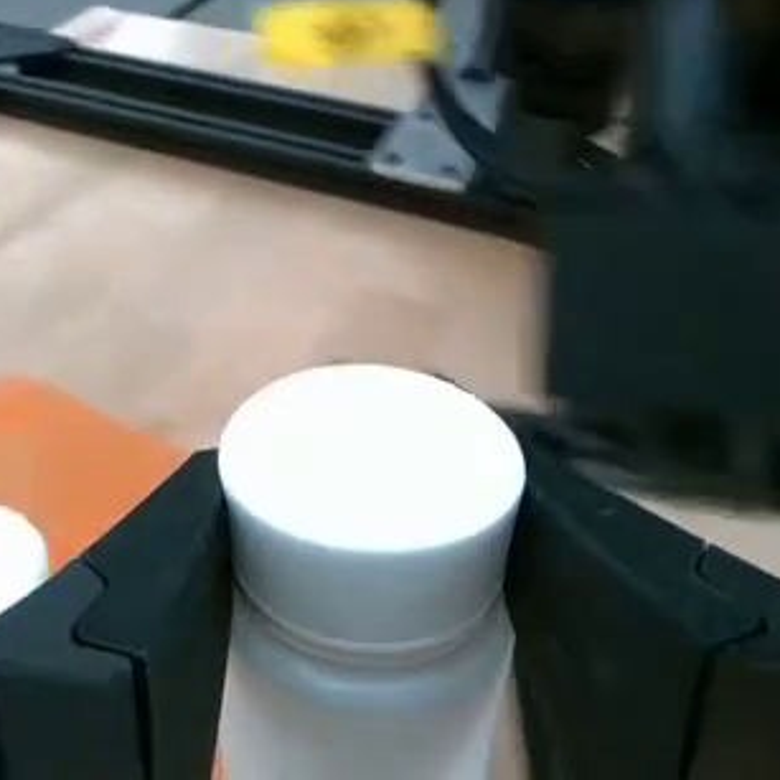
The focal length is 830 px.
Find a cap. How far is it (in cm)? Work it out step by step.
Location: (364, 626)
Edges: (229, 508), (514, 508)
Size in pixels = 514 - 229 = 285 px
Real size ≈ 3.0 cm
Depth = focal length * real size / size in pixels = 830 * 3.0 / 285 = 8.7 cm
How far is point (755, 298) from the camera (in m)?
0.126
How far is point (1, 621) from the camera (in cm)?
6.3
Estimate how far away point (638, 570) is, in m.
0.070
